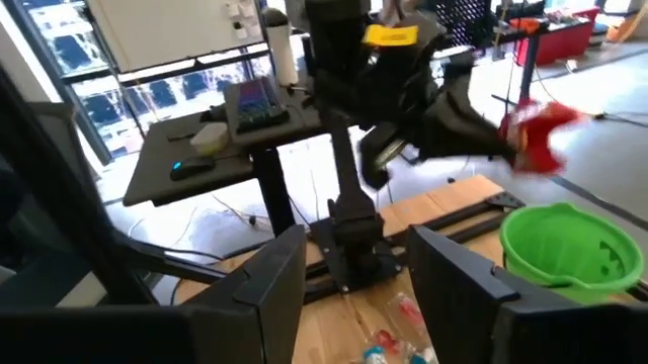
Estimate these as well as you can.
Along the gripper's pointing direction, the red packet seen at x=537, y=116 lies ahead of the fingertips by 0.144 metres.
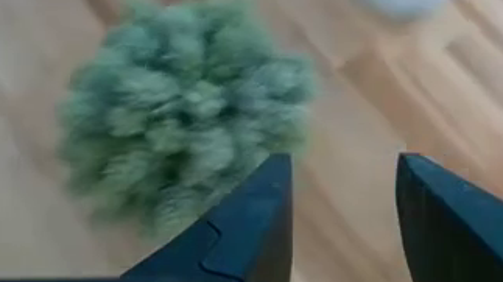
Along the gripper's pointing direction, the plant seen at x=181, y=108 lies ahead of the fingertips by 0.143 metres.
